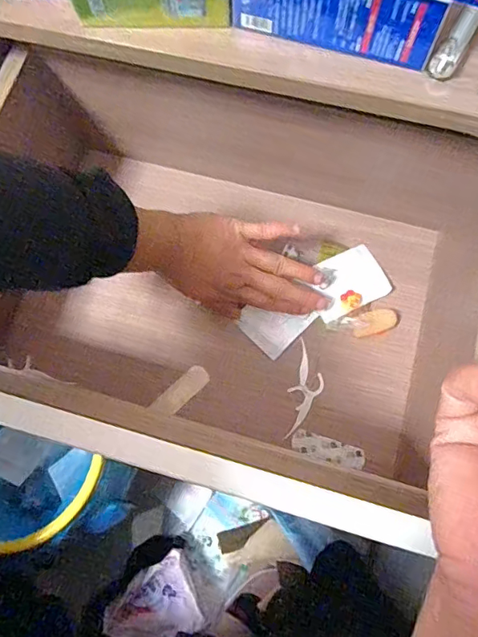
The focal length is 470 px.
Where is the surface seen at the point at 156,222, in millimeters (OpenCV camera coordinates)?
(-68, -80, 393)

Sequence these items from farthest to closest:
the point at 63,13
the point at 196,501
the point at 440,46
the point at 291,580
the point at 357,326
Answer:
the point at 196,501
the point at 291,580
the point at 357,326
the point at 63,13
the point at 440,46

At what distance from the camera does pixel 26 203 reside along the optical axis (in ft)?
1.029

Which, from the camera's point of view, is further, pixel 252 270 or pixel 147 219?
pixel 252 270

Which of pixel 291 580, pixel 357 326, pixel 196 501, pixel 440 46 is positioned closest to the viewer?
pixel 440 46

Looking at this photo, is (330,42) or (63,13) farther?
(63,13)

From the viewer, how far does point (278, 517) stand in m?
0.635

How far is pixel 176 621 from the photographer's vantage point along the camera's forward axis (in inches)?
24.73

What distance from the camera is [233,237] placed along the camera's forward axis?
0.424 metres

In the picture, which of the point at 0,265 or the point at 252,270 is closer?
the point at 0,265

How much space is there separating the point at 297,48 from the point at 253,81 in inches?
1.68

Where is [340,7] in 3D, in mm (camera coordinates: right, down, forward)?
(65, -198, 301)

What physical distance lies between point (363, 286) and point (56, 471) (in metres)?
0.399

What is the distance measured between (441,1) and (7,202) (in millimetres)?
291

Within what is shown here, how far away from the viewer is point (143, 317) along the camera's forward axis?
1.636 ft

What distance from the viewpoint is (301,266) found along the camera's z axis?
1.476 ft

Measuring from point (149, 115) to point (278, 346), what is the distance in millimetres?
273

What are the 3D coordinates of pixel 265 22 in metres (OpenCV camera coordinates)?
(0.018, -0.205, 0.328)

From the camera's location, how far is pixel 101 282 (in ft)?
1.634

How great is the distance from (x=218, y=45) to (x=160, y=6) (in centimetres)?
4.8

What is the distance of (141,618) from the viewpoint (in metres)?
0.631

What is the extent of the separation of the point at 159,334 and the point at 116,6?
11.32 inches

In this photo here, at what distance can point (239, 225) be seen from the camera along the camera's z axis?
16.82 inches
